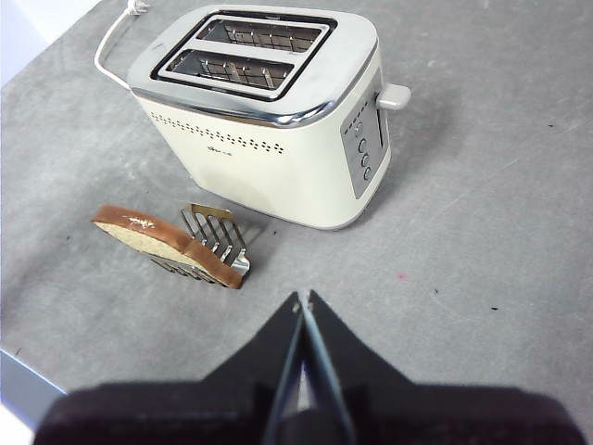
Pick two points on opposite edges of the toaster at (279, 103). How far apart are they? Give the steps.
Real span ≈ 28.2 cm
Edge pixels: (137, 57), (390, 139)
Span in the image = sqrt((390 - 137)^2 + (139 - 57)^2) = 266 px
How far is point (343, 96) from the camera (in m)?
0.347
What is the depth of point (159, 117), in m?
0.430
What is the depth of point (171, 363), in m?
0.437
